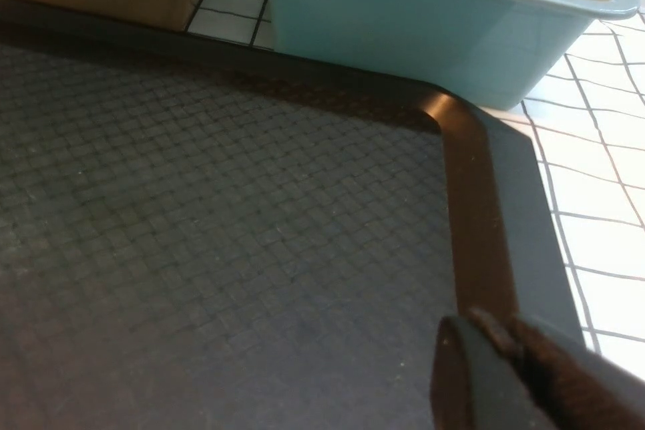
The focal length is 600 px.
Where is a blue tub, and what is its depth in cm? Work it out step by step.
Pixel: (403, 35)
Edge pixels: (274, 29), (585, 29)
Size in pixels = 585 − 274 = 311 px
Actual size ≈ 17.1 cm
Depth = focal length × actual size ÷ size in pixels = 600 × 17.1 ÷ 311 = 33.0 cm
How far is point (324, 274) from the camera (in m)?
0.269
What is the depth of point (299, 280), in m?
0.266
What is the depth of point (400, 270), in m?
0.276
